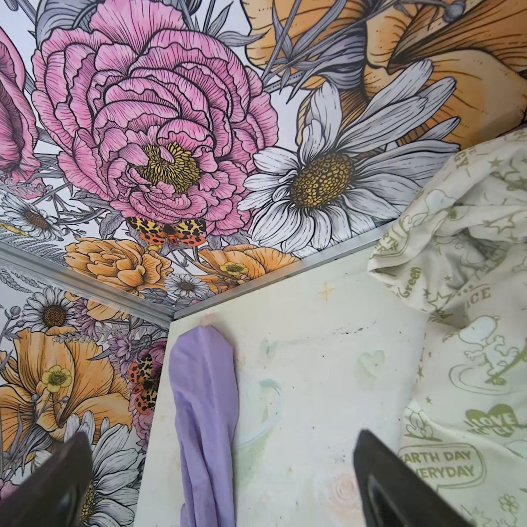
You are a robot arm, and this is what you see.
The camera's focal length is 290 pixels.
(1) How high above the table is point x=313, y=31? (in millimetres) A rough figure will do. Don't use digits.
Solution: Two hundred eighty-six millimetres
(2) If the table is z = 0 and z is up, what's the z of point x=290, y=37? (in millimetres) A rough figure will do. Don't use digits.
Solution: Two hundred ninety-seven millimetres
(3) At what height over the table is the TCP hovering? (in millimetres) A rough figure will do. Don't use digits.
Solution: Three hundred fifty millimetres
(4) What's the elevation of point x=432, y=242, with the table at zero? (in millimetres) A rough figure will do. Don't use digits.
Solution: Sixty millimetres
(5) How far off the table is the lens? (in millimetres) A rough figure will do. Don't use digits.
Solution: Four hundred nineteen millimetres
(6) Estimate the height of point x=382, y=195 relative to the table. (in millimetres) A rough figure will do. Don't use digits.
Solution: Forty-four millimetres
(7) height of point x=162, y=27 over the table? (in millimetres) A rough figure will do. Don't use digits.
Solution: Three hundred ninety-five millimetres
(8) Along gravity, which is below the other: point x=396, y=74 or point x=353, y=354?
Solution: Point x=353, y=354
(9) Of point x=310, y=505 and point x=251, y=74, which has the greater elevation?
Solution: Point x=251, y=74
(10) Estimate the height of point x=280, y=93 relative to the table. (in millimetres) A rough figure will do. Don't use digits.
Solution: Two hundred sixty-four millimetres
